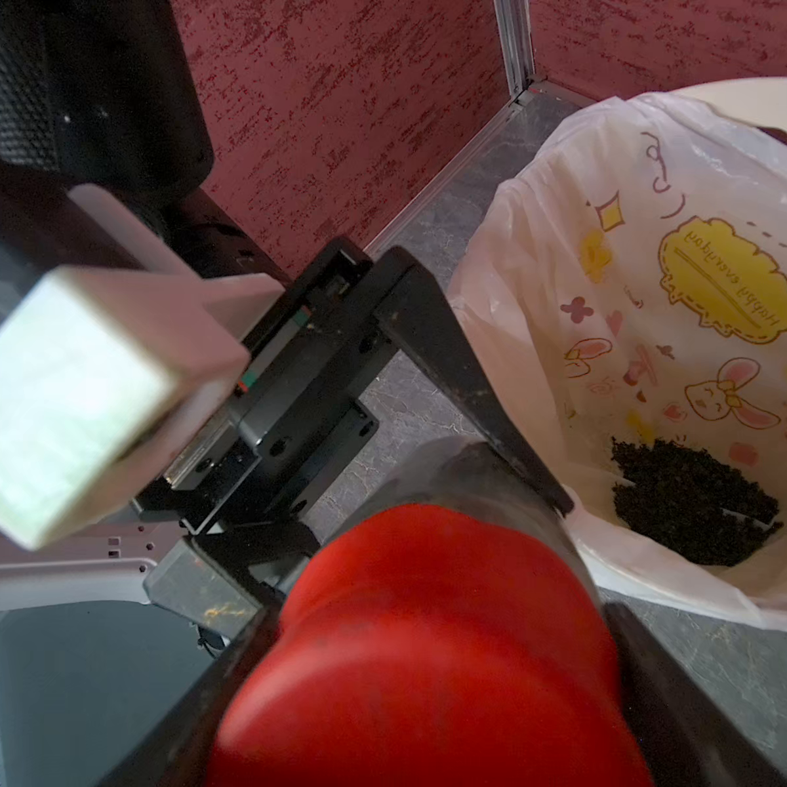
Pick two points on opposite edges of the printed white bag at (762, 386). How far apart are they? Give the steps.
Actual span ≈ 23.4 cm
Opposite edges: (757, 625), (768, 137)
Apparent span = √((768 − 757)² + (625 − 137)²) = 488 px
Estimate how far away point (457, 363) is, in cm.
12.6
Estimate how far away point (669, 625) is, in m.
0.410
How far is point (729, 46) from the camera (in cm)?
48.8
